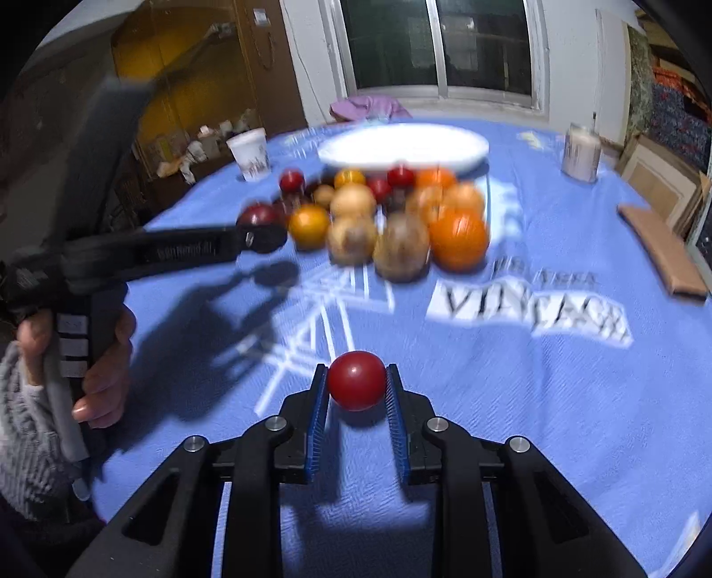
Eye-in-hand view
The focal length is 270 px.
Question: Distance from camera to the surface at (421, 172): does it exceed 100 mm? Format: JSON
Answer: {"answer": true}

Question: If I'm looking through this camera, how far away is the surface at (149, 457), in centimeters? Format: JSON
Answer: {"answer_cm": 11.8}

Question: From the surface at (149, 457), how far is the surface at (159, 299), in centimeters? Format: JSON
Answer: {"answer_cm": 16.9}

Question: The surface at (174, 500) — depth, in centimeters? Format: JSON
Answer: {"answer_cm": 4.0}

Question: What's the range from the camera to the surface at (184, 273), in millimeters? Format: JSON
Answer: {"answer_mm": 254}

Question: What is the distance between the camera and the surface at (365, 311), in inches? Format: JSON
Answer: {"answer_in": 7.0}

